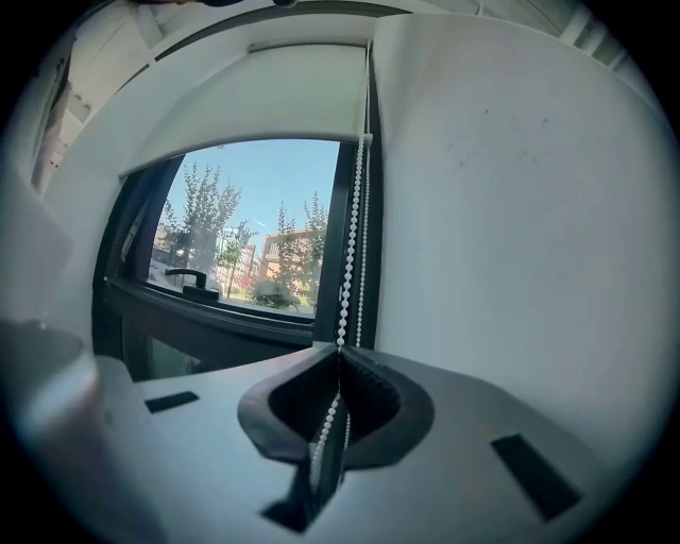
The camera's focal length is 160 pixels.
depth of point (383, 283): 20.1 cm
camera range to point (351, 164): 28.4 cm
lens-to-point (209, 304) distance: 30.0 cm
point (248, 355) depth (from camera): 22.1 cm
